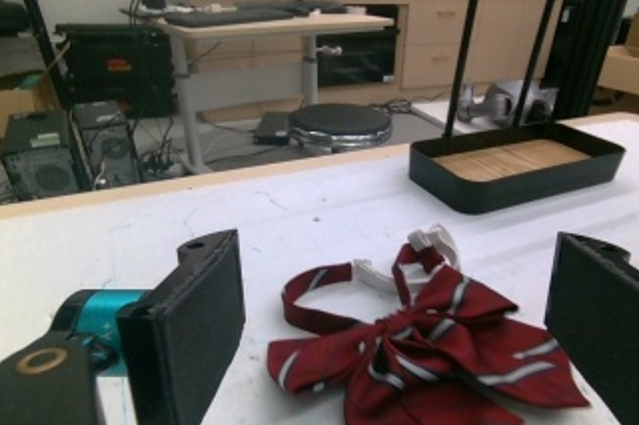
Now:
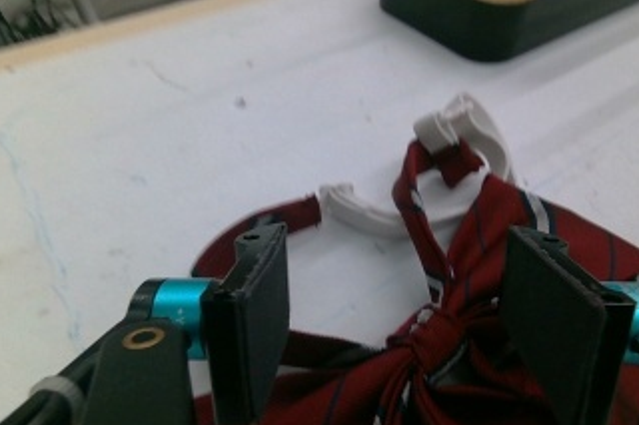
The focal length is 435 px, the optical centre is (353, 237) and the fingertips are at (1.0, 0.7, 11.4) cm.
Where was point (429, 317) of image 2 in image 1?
[395, 313]
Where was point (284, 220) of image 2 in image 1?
[332, 274]
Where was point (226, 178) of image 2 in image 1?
[303, 254]
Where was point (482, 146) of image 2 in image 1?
[445, 251]
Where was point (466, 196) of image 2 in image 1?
[432, 275]
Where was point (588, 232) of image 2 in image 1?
[484, 292]
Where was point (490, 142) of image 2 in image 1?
[449, 250]
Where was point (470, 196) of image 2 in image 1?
[433, 274]
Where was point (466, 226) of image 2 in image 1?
[427, 287]
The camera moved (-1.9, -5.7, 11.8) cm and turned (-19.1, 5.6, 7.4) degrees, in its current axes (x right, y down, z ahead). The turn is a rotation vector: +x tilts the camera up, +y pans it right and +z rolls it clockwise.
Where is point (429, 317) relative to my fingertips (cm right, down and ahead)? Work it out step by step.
Match in image 1: (395, 313)
Lens distortion: small
Without the rotation = (395, 313) rotated by (19.1, -5.6, -7.4) degrees = (352, 164)
Shift in y = 164 - 317 = -153 px
Pixels from centre = 164 - 237 = -73 px
Depth = (focal length · move down - pixels from centre · move ahead) / shift = (435 · (-5.7) - (-73) · 11.8) / (-153) = (-2479.5 - (-861.4)) / (-153) = -1618.1 / (-153) = 10.6 cm
Right of the camera = (x - centre x) · depth / focal length = (429 - 353) · 10.6 / 435 = 1.9 cm
Down from the camera = (y - centre y) · depth / focal length = (317 - 237) · 10.6 / 435 = 1.9 cm
Offset = (right, down, depth) - fingertips = (1.9, 1.9, 10.6) - (1.0, 0.7, 11.4) = (0.9, 1.2, -0.8) cm
Between the fingers? yes
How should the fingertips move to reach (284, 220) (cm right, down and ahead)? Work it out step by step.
Match in image 1: (332, 274)
Lens distortion: small
Without the rotation = (332, 274) rotated by (19.1, -5.6, -7.4) degrees = (283, 132)
Shift in y = 132 - 220 = -88 px
Pixels from centre = 132 - 237 = -105 px
Depth = (focal length · move down - pixels from centre · move ahead) / shift = (435 · (-5.7) - (-105) · 11.8) / (-88) = (-2479.5 - (-1239)) / (-88) = -1240.5 / (-88) = 14.1 cm
Right of the camera = (x - centre x) · depth / focal length = (284 - 353) · 14.1 / 435 = -2.2 cm
Down from the camera = (y - centre y) · depth / focal length = (220 - 237) · 14.1 / 435 = -0.6 cm
Offset = (right, down, depth) - fingertips = (-2.2, -0.6, 14.1) - (1.0, 0.7, 11.4) = (-3.2, -1.3, 2.7) cm
Between the fingers? no
